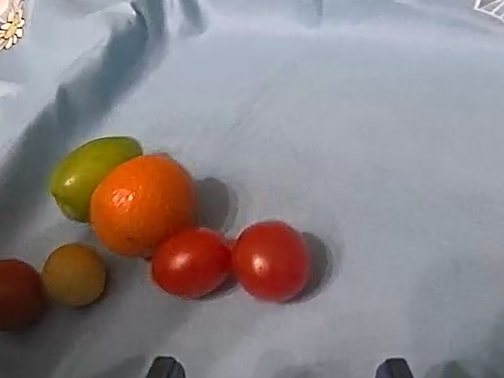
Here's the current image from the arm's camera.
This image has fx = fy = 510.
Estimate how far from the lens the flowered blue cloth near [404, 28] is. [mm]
Maybe 240 mm.
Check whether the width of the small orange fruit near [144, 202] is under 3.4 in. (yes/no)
Yes.
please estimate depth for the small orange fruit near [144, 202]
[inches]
It's roughly 6.9 in from the lens.
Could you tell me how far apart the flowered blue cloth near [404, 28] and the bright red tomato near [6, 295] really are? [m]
Just about 0.227 m.
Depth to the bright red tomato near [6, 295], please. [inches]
It's about 7.1 in away.
